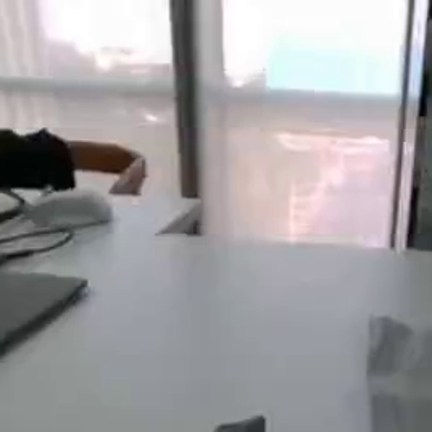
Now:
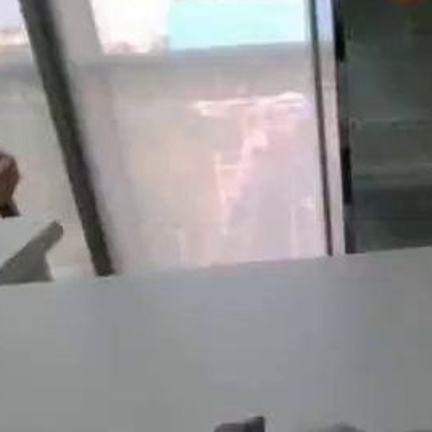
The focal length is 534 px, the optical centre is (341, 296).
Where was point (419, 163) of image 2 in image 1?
out of view
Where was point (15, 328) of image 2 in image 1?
[187, 257]
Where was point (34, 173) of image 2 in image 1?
[152, 172]
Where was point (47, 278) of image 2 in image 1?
[188, 241]
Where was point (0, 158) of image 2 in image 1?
[136, 158]
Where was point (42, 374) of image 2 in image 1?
[211, 280]
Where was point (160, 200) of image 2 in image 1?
[251, 212]
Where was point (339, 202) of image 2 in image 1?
[405, 229]
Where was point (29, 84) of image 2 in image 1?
[166, 102]
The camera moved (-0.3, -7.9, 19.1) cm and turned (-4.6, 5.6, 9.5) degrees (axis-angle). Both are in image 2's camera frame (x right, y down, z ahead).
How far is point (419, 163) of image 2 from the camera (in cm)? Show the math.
In image 1: out of view, so can't triangulate
Depth by eye ~ 98.5 cm
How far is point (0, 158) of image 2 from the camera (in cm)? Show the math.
In image 1: (136, 158)
Lens distortion: small
Corrected for the turn = (136, 158) rotated by (4.6, -5.6, -9.5) degrees = (43, 147)
Parallax in x = 43 - 0 = 43 px
Pixels from centre = 43 - 341 = -298 px
Depth = (focal length * move right - pixels from centre * move ahead) / parallax = (534 * (-0.3) - (-298) * 19.1) / 43 = (-160.2 - (-5691.8)) / 43 = 5531.6 / 43 = 128.6 cm
